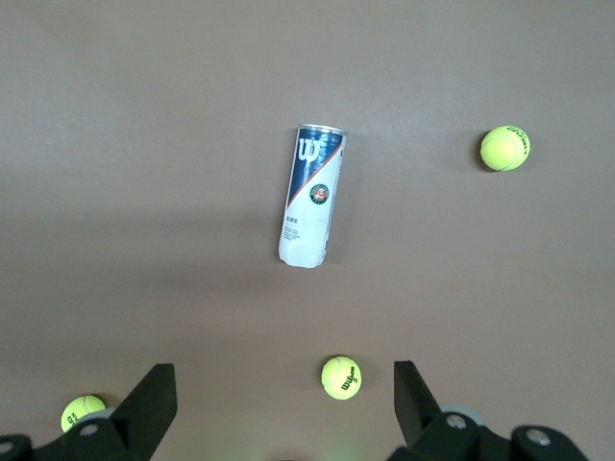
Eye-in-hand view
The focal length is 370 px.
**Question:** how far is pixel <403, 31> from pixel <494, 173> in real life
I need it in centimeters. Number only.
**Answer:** 26.4

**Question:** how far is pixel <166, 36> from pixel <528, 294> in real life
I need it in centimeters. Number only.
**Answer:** 72.5

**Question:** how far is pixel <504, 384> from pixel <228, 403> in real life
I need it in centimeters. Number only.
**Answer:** 50.5

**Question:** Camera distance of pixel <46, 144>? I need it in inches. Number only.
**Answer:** 23.5

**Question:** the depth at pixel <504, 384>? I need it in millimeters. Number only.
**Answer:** 668

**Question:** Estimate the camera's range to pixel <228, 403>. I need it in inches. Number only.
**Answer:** 26.9

